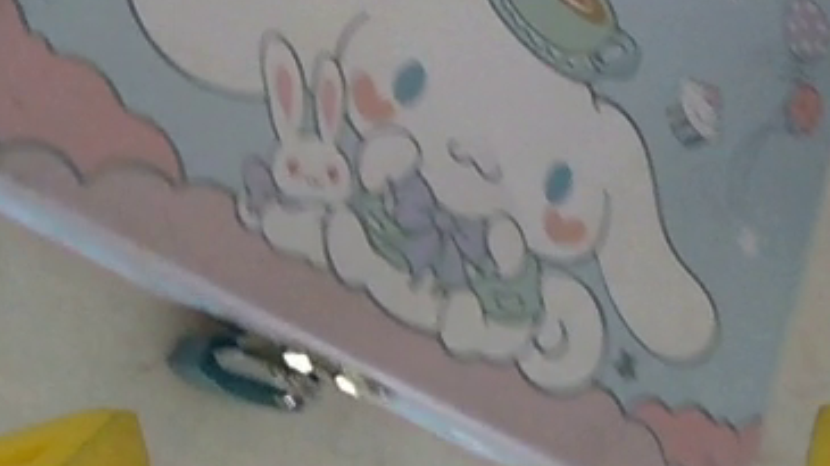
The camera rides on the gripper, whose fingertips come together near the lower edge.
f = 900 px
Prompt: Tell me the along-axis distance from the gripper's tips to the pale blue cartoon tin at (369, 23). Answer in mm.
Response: About 76 millimetres along the axis.

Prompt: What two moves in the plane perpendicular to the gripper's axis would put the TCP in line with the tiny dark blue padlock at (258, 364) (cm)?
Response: Move 4.0 centimetres to the left and 4.3 centimetres down.

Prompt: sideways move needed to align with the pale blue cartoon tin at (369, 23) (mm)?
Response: Estimate: 17 millimetres to the left.

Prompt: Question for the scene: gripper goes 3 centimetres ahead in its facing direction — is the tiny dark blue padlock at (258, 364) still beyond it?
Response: yes

